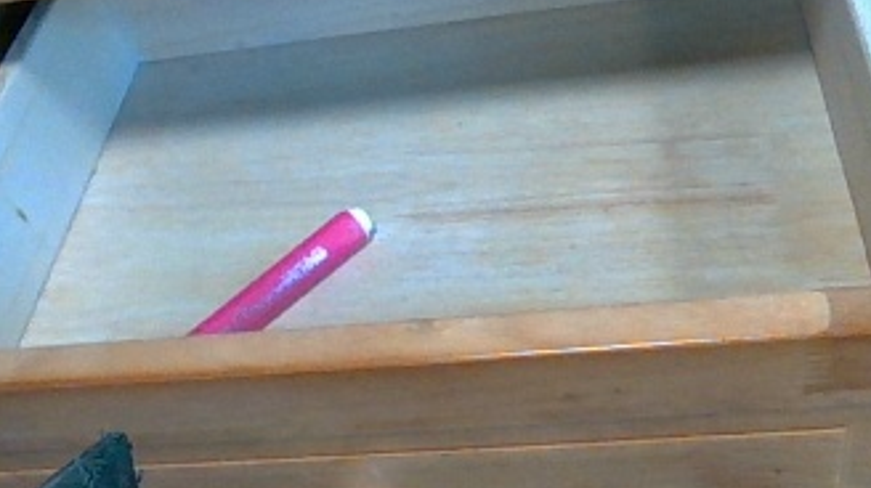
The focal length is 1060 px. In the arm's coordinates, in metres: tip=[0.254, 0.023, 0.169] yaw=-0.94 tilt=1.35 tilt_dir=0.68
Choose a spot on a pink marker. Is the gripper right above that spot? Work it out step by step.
Pink marker: pixel (285, 274)
Going straight down, the gripper lands: below the image
Gap right in the image ≈ -0.122 m
Gap up in the image ≈ 0.230 m
Image right, in the arm's axes = (cos(yaw), sin(yaw)) = (cos(-0.94), sin(-0.94)) = (0.590, -0.808)
Image up, in the arm's axes = (-sin(yaw), cos(yaw)) = (0.808, 0.590)
Move = gap right · image right + gap up · image up = -0.122 · (0.590, -0.808) + 0.230 · (0.808, 0.590) = (0.114, 0.234) m
Target = tip + move = (0.254, 0.023) + (0.114, 0.234) = (0.368, 0.257) m
Length of the move = √(0.114² + 0.234²) = 0.260 m
Lined up (within 0.02 m)? 0.260 ≥ 0.02, so no
